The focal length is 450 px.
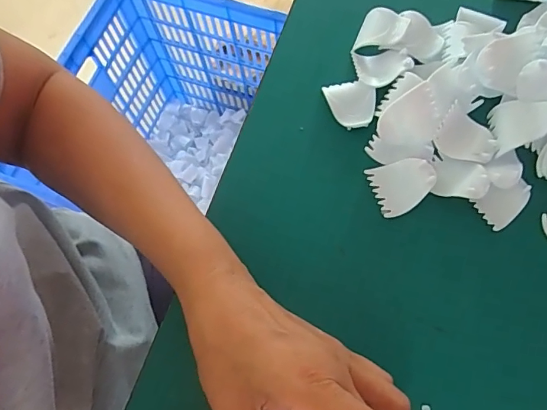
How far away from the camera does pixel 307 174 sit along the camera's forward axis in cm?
33.9

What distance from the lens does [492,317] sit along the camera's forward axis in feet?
0.942

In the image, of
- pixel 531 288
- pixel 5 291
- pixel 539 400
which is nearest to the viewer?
pixel 5 291

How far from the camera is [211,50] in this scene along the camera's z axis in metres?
0.977

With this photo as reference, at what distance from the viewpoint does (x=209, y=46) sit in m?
0.968

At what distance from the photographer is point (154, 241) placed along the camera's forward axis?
28.0 cm

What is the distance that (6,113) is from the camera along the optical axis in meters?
0.340

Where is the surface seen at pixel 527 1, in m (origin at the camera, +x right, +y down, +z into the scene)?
(0.218, -0.174, 0.385)

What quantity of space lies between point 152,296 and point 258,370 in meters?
0.222

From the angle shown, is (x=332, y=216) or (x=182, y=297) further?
(x=332, y=216)

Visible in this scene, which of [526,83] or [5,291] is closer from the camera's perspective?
[5,291]

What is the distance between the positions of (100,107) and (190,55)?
0.730 meters

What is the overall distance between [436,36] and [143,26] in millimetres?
764

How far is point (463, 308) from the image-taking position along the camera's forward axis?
11.51 inches

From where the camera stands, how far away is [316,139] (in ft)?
1.144

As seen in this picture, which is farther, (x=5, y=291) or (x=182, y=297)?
(x=182, y=297)

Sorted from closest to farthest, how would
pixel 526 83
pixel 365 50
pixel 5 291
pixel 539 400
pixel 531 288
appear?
pixel 5 291 < pixel 539 400 < pixel 531 288 < pixel 526 83 < pixel 365 50

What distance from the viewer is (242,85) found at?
1.054 metres

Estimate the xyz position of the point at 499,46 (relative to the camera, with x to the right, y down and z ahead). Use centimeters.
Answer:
(16.5, -11.5, 32.7)

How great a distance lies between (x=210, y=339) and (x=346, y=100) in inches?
8.20

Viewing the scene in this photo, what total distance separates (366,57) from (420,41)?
0.044 meters

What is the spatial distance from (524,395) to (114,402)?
11.44 inches

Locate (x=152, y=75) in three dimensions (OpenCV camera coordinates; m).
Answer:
(-0.274, -0.292, 1.077)
